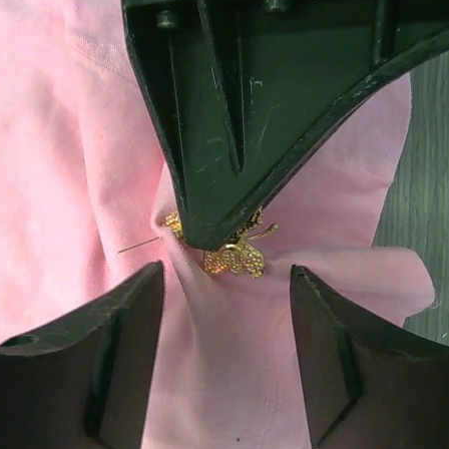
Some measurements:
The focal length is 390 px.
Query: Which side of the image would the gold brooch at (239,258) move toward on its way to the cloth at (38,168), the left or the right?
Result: left
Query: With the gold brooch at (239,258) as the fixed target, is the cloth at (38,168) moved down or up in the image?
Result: down
